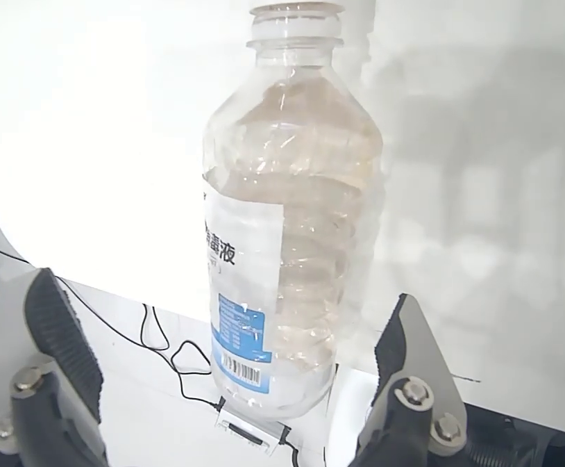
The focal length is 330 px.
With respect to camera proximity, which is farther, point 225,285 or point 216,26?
point 216,26

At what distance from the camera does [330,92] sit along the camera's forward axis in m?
0.110

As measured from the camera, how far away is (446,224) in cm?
16.0

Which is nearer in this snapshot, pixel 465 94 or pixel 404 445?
pixel 404 445

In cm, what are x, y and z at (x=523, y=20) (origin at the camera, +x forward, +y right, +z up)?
(12.7, 8.2, 7.2)

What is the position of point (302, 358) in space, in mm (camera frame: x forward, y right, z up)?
(133, 9, -51)

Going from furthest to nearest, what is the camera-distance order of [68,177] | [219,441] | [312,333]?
[219,441] → [68,177] → [312,333]

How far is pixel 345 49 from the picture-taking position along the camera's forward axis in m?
0.145

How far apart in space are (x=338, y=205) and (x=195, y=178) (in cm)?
10.1

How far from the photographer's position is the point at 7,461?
0.190ft

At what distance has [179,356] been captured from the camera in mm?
1159

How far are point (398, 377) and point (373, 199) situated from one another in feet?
0.300

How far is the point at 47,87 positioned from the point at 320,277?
0.200 metres

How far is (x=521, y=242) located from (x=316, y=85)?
113 millimetres

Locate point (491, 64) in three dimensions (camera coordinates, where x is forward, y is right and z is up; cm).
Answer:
(13.5, 7.5, 6.0)

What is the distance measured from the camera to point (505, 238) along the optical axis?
6.11 inches

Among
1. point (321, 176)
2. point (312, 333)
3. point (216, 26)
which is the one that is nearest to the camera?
point (321, 176)

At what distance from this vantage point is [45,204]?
0.757ft

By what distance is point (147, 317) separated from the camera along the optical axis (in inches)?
44.19

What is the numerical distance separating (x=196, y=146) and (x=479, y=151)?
0.422 ft

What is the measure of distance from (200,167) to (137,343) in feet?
4.035

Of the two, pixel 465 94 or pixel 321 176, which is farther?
pixel 465 94

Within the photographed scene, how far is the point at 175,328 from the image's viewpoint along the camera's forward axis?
1108 mm
